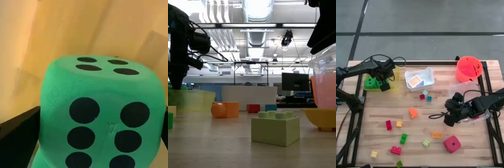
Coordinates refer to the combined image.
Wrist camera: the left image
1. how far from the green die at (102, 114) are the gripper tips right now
From the fingertips, the distance to the green die at (102, 114) comes to 31 millimeters.
